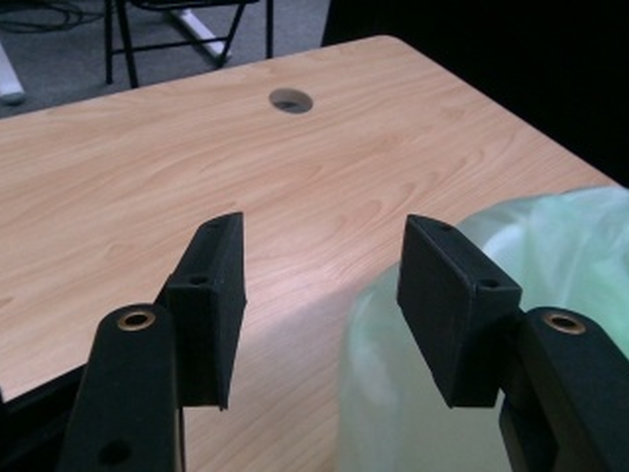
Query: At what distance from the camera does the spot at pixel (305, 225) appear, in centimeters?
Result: 35.9
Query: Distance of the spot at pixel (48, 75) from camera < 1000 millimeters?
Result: no
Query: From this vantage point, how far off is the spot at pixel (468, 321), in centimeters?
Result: 7.7
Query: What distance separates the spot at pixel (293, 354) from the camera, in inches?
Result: 11.1
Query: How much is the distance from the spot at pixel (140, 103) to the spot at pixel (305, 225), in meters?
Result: 0.222
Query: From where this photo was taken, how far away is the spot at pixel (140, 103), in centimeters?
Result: 42.4
